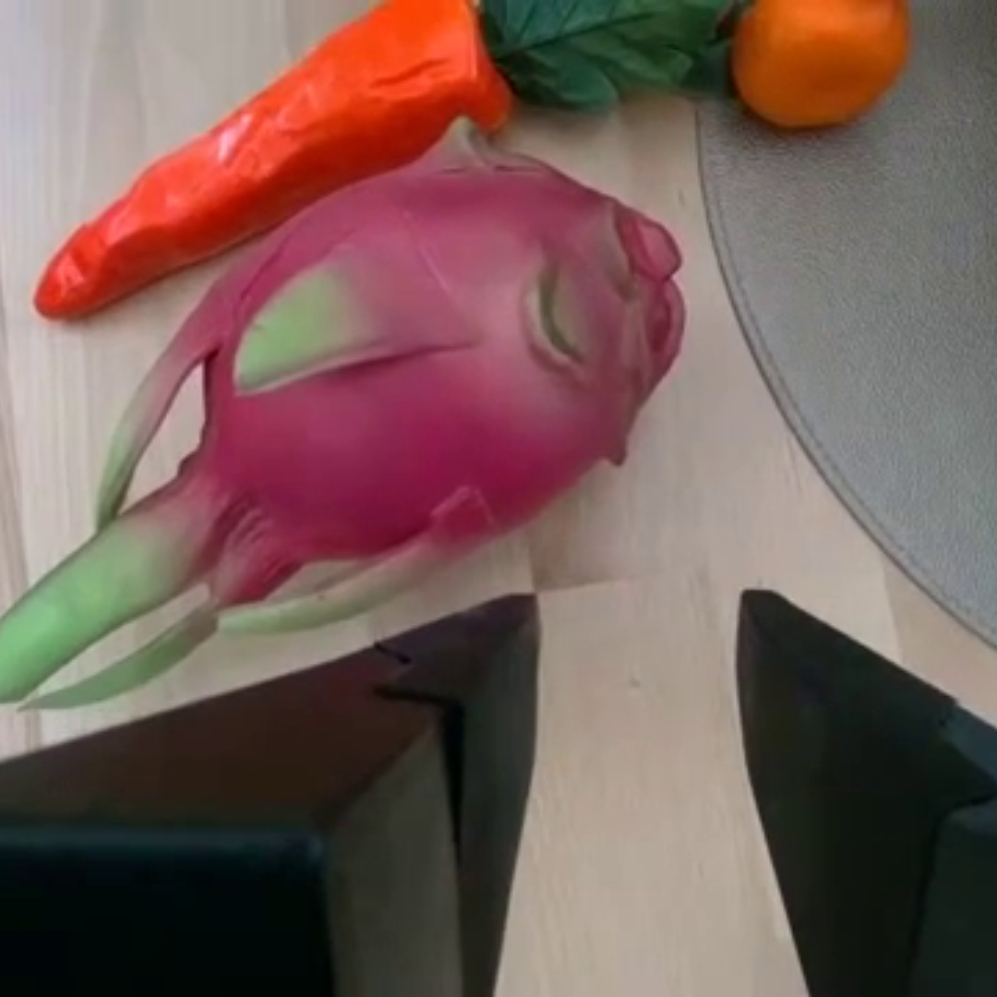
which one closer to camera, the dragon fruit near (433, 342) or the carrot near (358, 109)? dragon fruit
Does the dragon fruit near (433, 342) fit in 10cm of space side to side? yes
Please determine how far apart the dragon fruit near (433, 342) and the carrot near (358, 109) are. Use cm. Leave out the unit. 10.3
